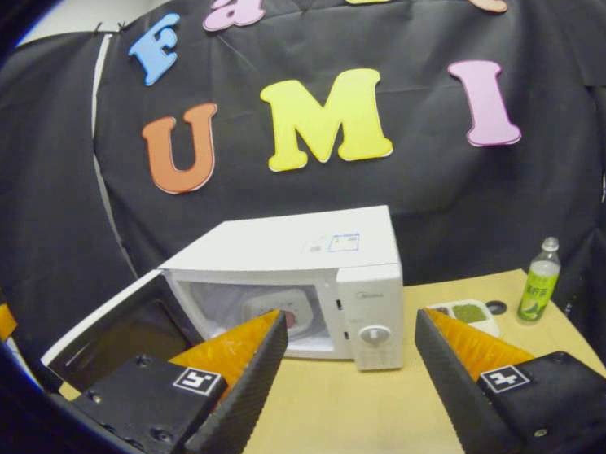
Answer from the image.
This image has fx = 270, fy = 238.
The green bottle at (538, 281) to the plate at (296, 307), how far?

About 0.480 m.

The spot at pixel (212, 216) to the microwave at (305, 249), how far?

About 0.486 m.

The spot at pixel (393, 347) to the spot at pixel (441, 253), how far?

About 0.434 m.

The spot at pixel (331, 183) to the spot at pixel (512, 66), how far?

About 0.682 m.

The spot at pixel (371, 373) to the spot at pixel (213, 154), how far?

About 0.767 m.

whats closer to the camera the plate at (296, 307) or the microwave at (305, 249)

The microwave.

